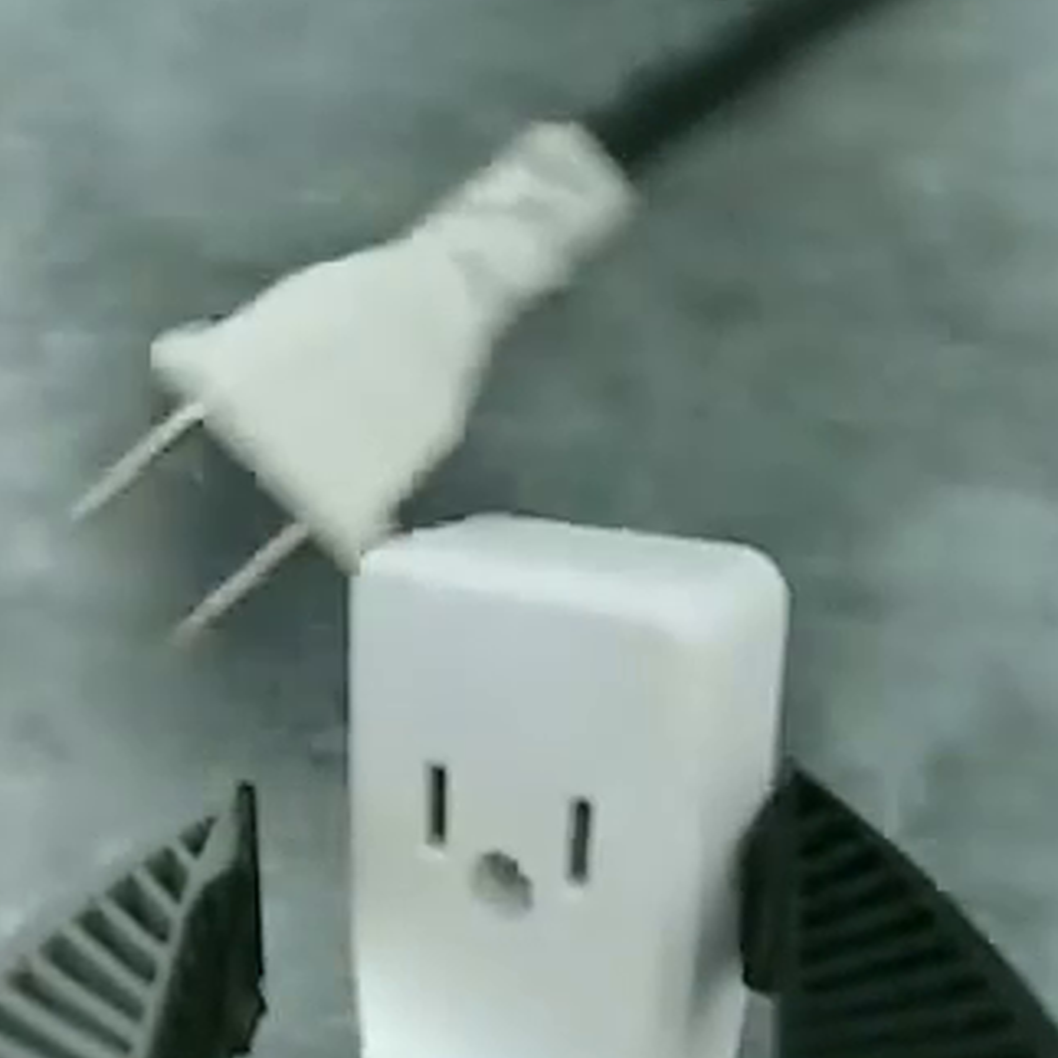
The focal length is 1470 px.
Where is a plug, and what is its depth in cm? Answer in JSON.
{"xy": [568, 689], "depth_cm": 10.6}
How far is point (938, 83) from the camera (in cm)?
12.5
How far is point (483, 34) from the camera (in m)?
0.122
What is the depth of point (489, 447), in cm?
12.8
